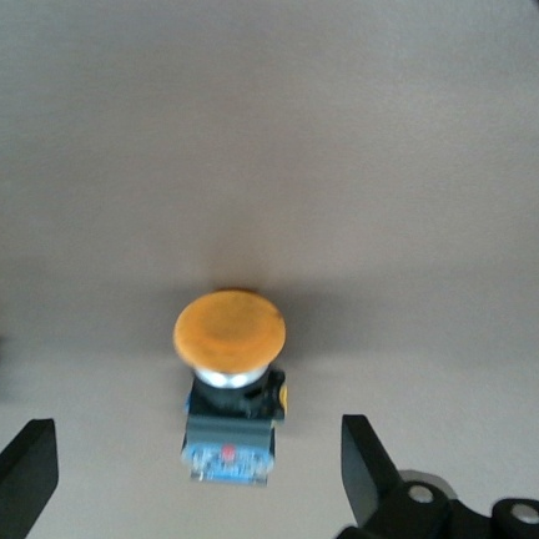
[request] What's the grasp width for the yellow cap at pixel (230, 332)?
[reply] Something like 0.038 m.
